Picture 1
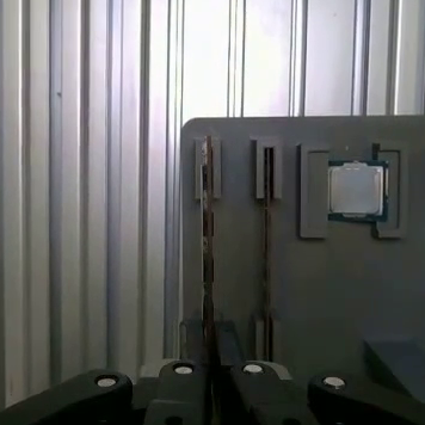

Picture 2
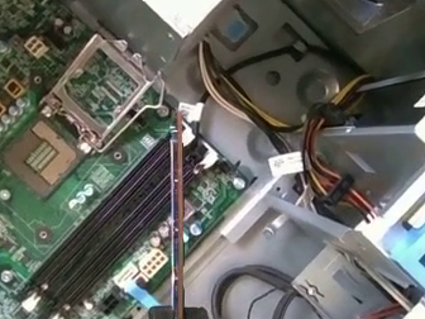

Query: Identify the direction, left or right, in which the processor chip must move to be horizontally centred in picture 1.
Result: left
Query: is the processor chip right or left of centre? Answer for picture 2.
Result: left
